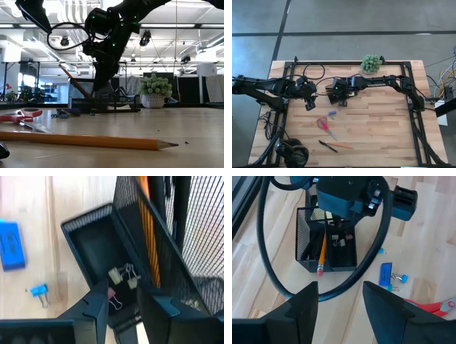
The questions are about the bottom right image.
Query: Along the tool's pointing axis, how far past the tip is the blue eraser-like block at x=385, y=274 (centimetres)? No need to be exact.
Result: 18 cm
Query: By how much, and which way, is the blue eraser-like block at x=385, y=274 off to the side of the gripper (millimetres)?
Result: right by 108 mm
